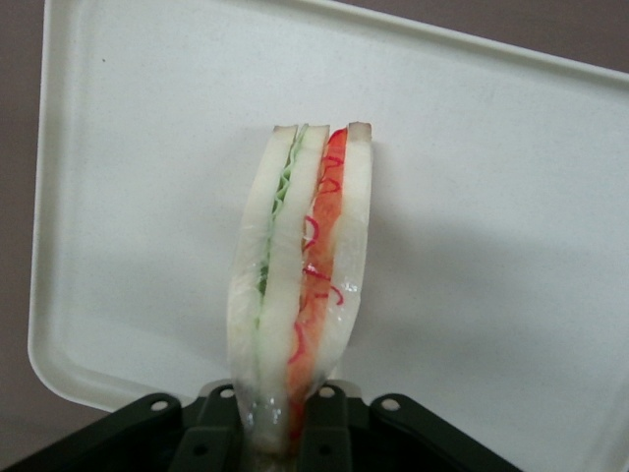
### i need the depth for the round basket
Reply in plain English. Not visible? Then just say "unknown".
unknown

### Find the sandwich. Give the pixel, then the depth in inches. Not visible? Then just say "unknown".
column 300, row 275, 5.0 inches

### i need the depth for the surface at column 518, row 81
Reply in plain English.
The depth is 7.5 inches.

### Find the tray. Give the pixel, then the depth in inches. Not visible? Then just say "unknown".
column 491, row 197, 8.1 inches

